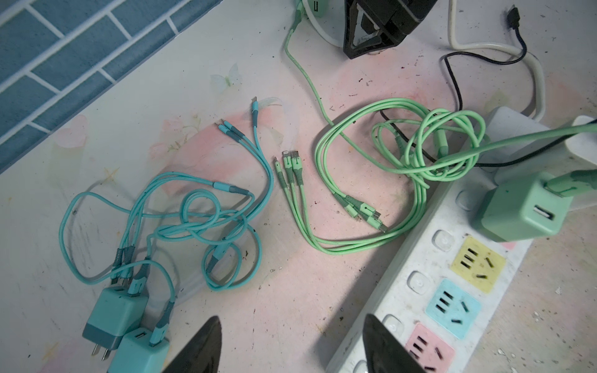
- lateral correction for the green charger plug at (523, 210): Right
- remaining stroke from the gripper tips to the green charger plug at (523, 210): 65 mm
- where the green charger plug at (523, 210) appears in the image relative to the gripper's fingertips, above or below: Above
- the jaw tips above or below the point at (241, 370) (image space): Above
